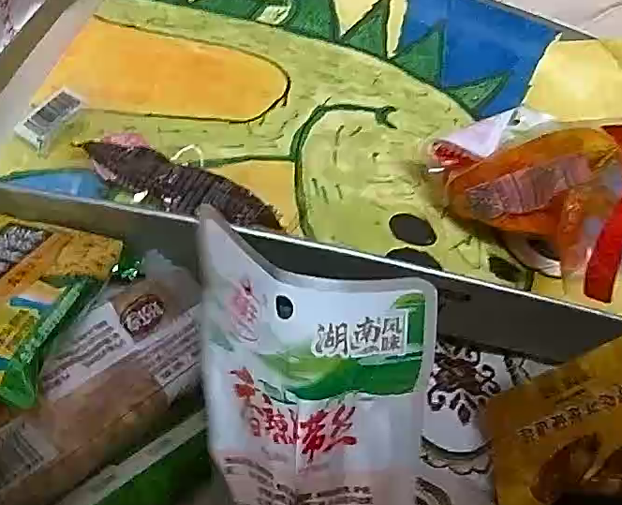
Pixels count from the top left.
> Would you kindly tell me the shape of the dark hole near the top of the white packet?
Roughly round
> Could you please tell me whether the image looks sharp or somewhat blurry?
Somewhat blurry
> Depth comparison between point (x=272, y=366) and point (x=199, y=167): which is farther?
point (x=199, y=167)
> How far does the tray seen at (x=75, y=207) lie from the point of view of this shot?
roughly 22.2 cm
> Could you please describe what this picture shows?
Several colourful packaged items, including a white and green packet with Chinese writing, lie in and around a grey-edged tray decorated with a green cartoon creature.
